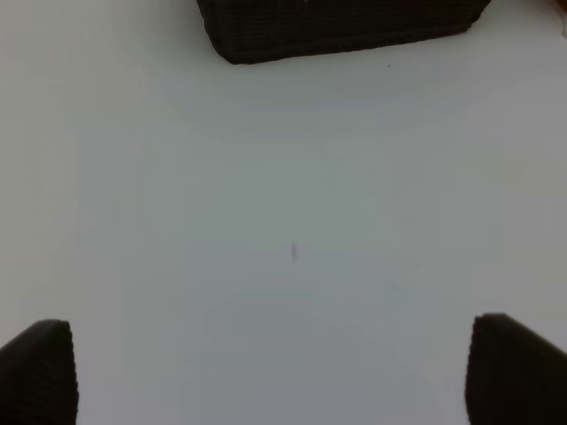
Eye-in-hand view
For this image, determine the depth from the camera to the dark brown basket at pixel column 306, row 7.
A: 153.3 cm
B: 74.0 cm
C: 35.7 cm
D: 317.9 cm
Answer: C
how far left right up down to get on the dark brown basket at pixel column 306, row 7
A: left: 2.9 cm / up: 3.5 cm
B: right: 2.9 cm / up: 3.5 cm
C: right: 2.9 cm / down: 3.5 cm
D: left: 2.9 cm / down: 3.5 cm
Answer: B
